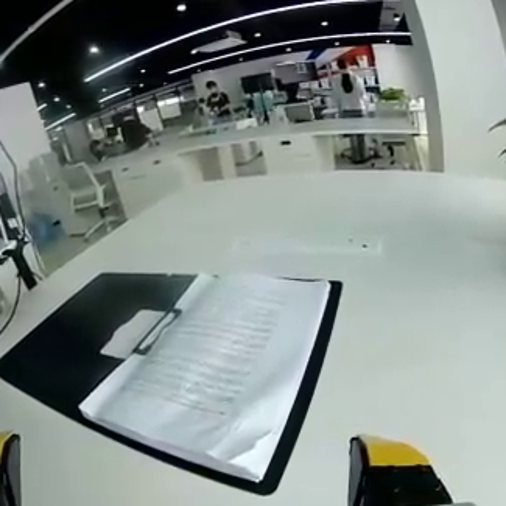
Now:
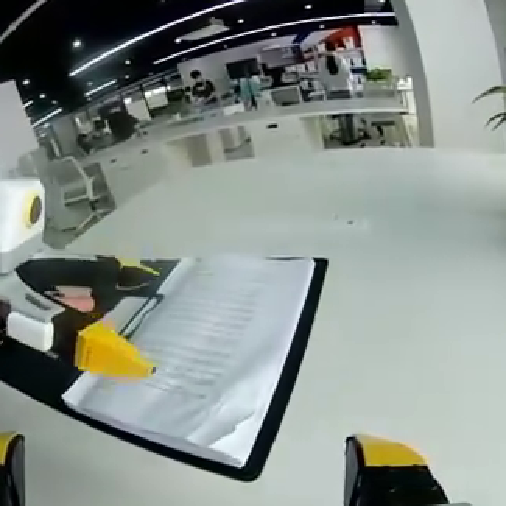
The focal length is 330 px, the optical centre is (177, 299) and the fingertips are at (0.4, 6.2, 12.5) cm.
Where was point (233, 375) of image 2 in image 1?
[251, 393]
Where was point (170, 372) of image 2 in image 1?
[189, 388]
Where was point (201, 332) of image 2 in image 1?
[220, 350]
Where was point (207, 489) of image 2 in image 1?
[224, 501]
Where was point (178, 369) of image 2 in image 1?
[197, 385]
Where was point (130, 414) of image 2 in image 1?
[148, 427]
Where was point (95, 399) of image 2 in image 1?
[113, 410]
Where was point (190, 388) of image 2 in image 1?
[210, 404]
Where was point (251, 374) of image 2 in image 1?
[269, 393]
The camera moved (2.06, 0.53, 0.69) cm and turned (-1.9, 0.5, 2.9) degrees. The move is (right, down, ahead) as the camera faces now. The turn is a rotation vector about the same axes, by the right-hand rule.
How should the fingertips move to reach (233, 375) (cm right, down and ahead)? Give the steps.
Same point in image 1: (251, 393)
Lens distortion: too large to triangulate
Estimated depth: about 29.9 cm
Right of the camera: about 5.2 cm
Down from the camera: about 7.0 cm
From the fingertips = (right, down, depth) - fingertips = (5.2, 7.0, 29.9) - (0.4, 6.2, 12.5) = (4.8, 0.8, 17.4) cm
Between the fingers? no
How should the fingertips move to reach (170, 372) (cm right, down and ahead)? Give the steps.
Same point in image 1: (189, 388)
Lens distortion: small
With the camera's turn undone = (189, 388) rotated by (1.9, -0.5, -2.9) degrees = (190, 376)
Parallax in x = 190 - 170 = 20 px
Pixels from centre = 190 - 177 = 13 px
Depth = (focal length * move right - pixels from centre * move ahead) / parallax = (330 * 2.06 - 13 * 0.69) / 20 = (679.8 - 8.97) / 20 = 670.83 / 20 = 33.5 cm
Right of the camera: about -0.7 cm
Down from the camera: about 7.6 cm
From the fingertips = (right, down, depth) - fingertips = (-0.7, 7.6, 33.5) - (0.4, 6.2, 12.5) = (-1.1, 1.4, 21.0) cm
Between the fingers? no
